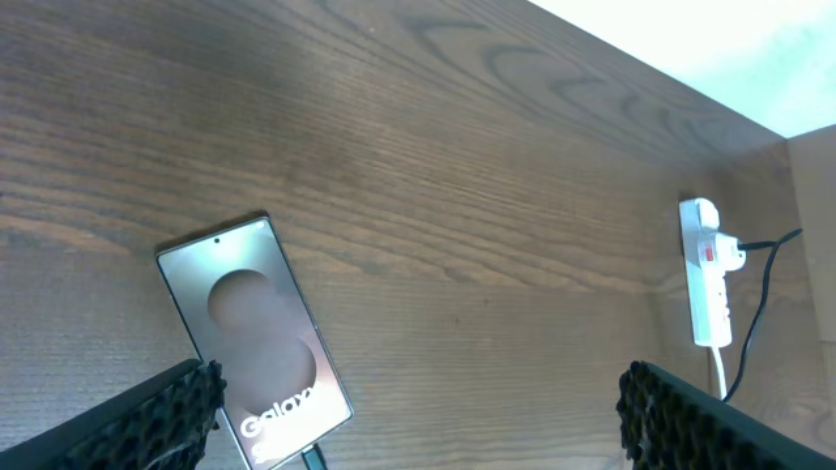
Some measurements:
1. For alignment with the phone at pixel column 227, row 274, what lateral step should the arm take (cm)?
13.1 centimetres left, more or less.
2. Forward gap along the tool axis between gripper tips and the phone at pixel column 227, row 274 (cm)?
17.5 centimetres or so.
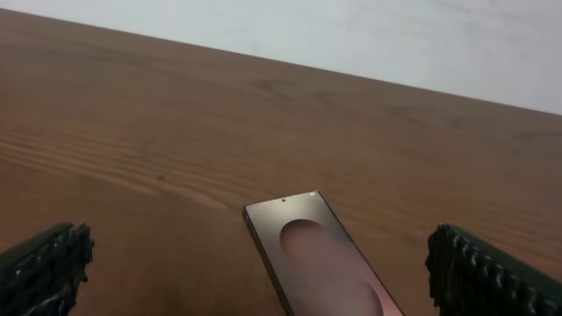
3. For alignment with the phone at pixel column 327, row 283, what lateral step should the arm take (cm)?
5.0 centimetres right, more or less.
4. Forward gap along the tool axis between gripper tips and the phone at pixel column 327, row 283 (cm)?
11.2 centimetres or so.
